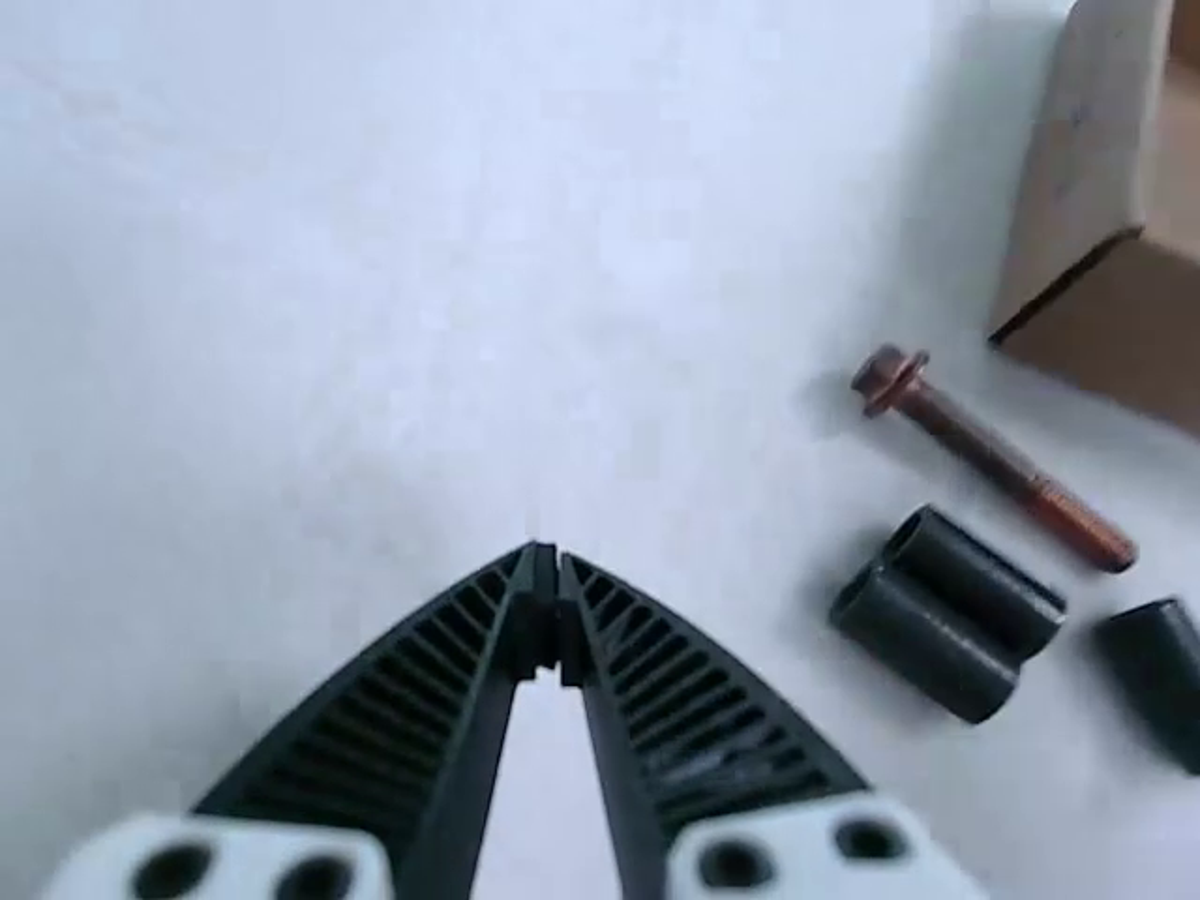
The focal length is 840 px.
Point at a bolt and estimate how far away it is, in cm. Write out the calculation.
Pixel: (990, 456)
Endpoints: (864, 363), (1131, 540)
Size in the image = sqrt((1131 - 864)^2 + (540 - 363)^2) = 320 px
True size ≈ 7.1 cm
Distance from the camera = focal length * true size / size in the image = 840 * 7.1 / 320 = 18.6 cm
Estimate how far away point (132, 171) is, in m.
0.203
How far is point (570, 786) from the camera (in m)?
0.158
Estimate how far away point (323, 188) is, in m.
0.207
